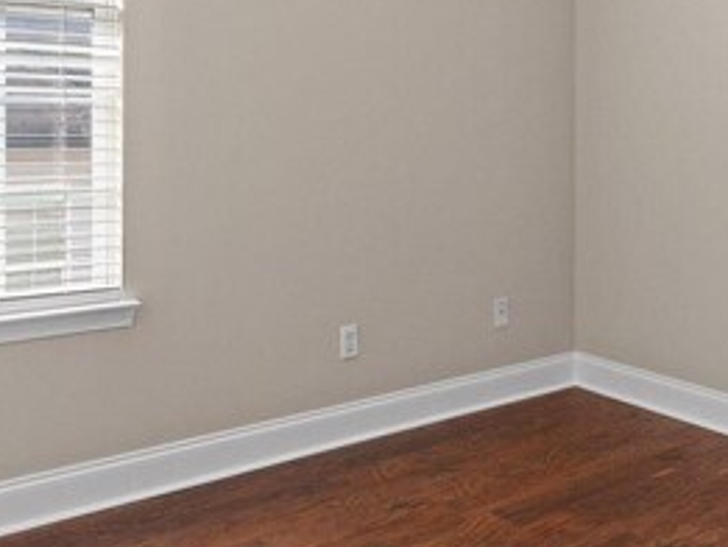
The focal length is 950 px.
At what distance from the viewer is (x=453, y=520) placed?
9.76 ft

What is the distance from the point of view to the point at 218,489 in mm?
3295

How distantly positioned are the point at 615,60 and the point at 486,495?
6.38ft

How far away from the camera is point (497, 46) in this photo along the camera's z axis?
12.7ft

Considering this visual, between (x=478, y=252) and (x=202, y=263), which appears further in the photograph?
(x=478, y=252)

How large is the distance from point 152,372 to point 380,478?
2.73 ft

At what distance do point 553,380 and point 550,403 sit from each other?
20 centimetres

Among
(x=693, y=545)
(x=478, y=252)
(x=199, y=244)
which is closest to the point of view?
(x=693, y=545)

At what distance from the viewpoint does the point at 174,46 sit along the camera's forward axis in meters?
3.13

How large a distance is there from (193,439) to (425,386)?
0.97m

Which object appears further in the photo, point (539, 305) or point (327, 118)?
point (539, 305)

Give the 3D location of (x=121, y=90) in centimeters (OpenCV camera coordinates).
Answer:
(-76, -58, 306)

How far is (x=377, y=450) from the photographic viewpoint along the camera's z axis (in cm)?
359

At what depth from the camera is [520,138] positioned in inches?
158

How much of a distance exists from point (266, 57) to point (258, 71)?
6 cm

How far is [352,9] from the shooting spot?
137 inches

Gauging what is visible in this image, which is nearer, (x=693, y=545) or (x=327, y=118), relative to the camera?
(x=693, y=545)

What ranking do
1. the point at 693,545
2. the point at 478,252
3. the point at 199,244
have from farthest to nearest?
the point at 478,252, the point at 199,244, the point at 693,545

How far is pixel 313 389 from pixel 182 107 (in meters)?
1.13

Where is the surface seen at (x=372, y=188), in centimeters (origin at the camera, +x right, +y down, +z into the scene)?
(4, -33, 363)

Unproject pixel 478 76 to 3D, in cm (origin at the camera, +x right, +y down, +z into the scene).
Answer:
(47, -81, 385)

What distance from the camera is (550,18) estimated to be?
4040 millimetres

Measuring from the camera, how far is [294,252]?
348cm
